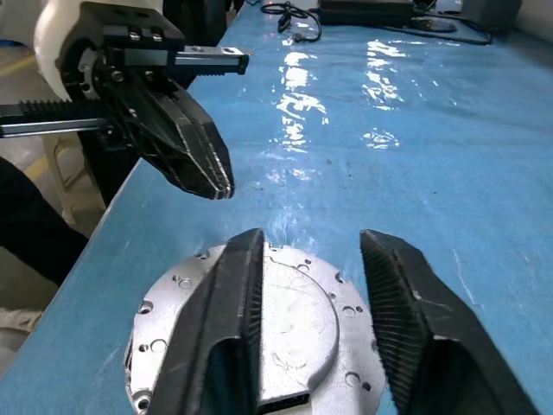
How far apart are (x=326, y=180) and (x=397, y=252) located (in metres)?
0.213

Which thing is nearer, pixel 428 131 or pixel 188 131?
pixel 188 131

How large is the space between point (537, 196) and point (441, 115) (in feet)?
0.509

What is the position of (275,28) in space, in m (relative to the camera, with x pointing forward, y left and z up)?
(0.702, -0.005, 0.373)

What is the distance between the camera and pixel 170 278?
14.3cm

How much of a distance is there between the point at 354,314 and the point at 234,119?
29.1cm

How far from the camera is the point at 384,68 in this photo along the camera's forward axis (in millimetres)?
516

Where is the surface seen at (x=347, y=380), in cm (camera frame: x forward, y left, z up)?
(10.9, -2.4, -5.5)

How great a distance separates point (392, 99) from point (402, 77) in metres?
0.093

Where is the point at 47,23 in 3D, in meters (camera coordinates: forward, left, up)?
(0.143, 0.096, 0.079)

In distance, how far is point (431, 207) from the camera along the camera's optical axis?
264mm

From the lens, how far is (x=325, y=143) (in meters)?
0.339

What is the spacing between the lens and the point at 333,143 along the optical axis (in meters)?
0.340

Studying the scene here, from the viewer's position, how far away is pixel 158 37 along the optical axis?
0.469ft

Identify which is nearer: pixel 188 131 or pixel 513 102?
pixel 188 131

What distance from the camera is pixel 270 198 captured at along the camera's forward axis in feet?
0.886

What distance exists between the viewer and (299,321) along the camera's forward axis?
12.0 centimetres

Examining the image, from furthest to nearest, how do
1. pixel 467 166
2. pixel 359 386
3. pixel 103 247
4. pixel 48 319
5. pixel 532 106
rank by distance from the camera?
1. pixel 532 106
2. pixel 467 166
3. pixel 103 247
4. pixel 48 319
5. pixel 359 386

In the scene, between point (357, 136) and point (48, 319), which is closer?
point (48, 319)

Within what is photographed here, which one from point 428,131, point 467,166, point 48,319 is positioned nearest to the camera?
point 48,319

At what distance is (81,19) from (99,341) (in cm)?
15.3

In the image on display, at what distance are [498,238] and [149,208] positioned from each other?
0.836 ft

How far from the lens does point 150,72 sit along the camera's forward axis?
0.486ft
